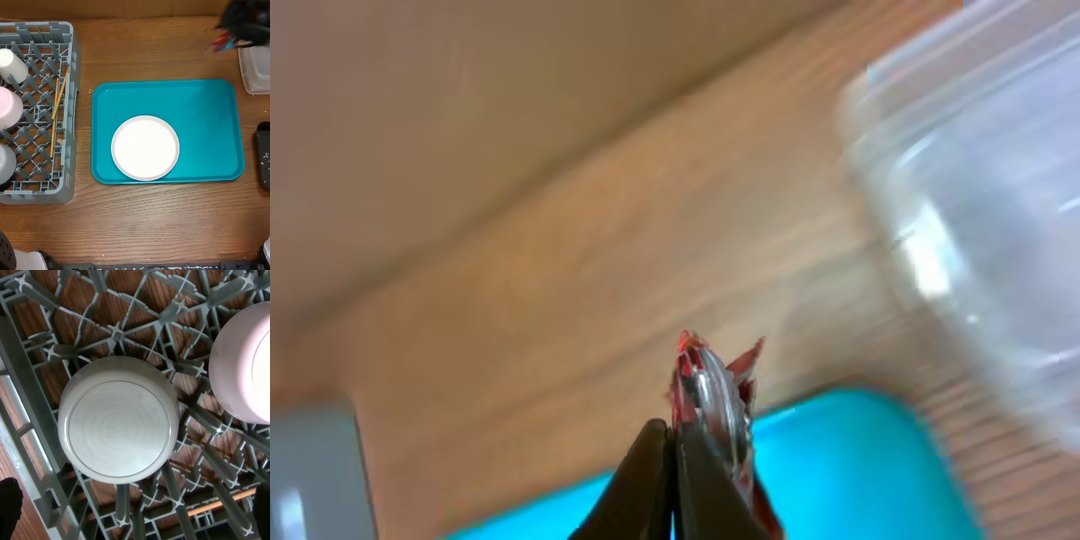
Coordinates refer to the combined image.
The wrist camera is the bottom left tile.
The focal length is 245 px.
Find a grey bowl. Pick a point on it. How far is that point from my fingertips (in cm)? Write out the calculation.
Where the fingertips would meet: pixel (136, 492), depth ≈ 9.5 cm
Grey bowl: pixel (117, 419), depth ≈ 19.3 cm
Forward = object depth - fingertip depth = 19.3 - 9.5 = 9.8 cm
Right of the fingertips ≈ -1.6 cm
Down from the fingertips ≈ -2.3 cm
Distance = sqrt(forward^2 + right^2 + down^2) = sqrt(9.8^2 + (-1.6)^2 + (-2.3)^2) = 10.2 cm
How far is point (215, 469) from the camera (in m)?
0.26
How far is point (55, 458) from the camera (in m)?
0.24
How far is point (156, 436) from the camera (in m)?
0.20
